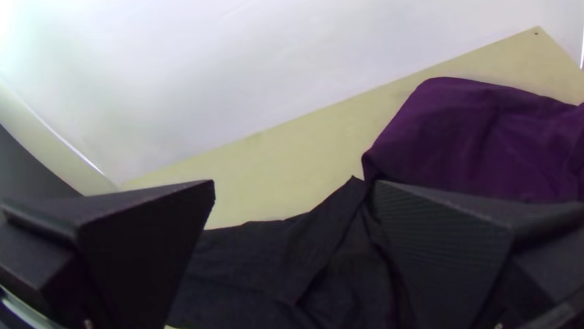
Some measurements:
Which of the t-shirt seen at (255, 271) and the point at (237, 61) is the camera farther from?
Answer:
The point at (237, 61)
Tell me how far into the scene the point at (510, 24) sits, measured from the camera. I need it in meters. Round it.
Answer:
About 0.42 m
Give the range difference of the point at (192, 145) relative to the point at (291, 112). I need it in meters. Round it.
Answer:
About 0.15 m
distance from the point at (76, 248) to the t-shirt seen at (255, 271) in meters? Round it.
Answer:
About 0.38 m
